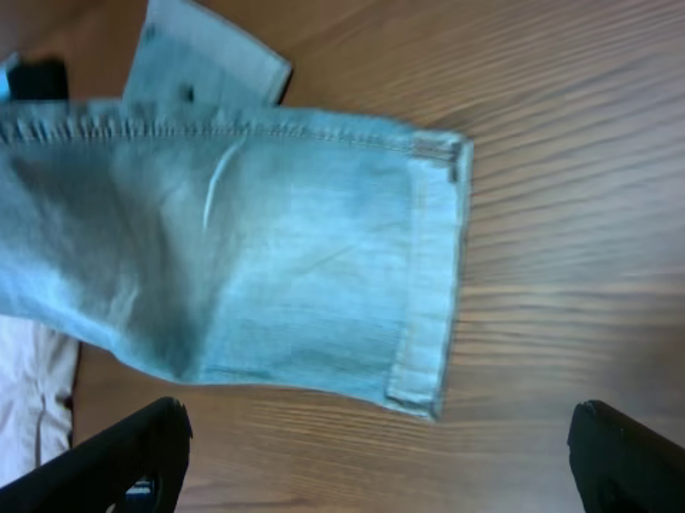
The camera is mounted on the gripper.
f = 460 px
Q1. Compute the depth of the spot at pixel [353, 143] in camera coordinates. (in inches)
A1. ~13.6 in

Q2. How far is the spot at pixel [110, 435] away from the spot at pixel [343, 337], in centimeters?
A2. ~28.5 cm

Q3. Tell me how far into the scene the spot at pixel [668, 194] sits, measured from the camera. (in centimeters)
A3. ~23.8 cm

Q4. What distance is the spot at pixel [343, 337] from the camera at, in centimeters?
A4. ~35.7 cm

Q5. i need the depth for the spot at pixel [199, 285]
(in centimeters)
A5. ~40.8 cm

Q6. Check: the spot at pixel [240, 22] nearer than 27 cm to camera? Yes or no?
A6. no

